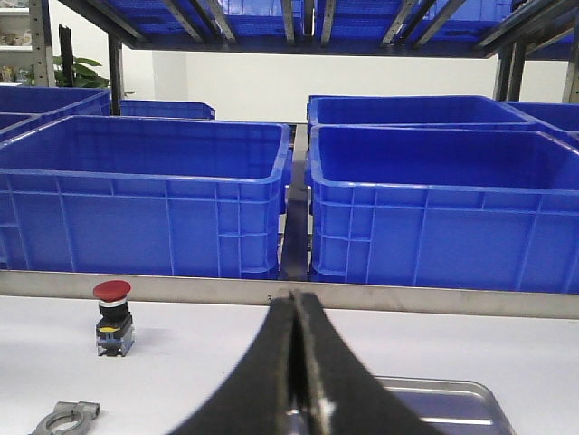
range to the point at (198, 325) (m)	0.550
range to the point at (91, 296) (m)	0.621
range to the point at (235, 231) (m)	0.580
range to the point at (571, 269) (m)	0.574
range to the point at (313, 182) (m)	0.566
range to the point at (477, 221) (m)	0.554
